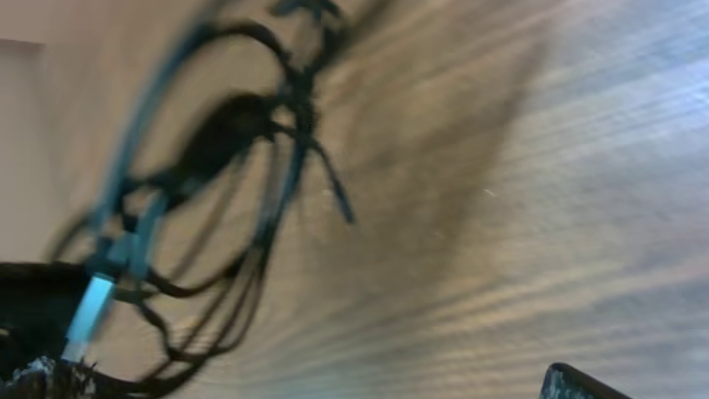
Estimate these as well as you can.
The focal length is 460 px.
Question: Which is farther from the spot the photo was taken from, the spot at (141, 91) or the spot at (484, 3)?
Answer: The spot at (141, 91)

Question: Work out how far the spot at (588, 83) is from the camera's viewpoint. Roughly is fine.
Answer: Approximately 22 cm

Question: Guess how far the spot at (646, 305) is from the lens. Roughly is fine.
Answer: Approximately 22 cm

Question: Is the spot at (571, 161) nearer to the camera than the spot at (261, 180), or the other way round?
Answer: The spot at (571, 161)

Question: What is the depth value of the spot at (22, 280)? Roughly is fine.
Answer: Approximately 14 cm

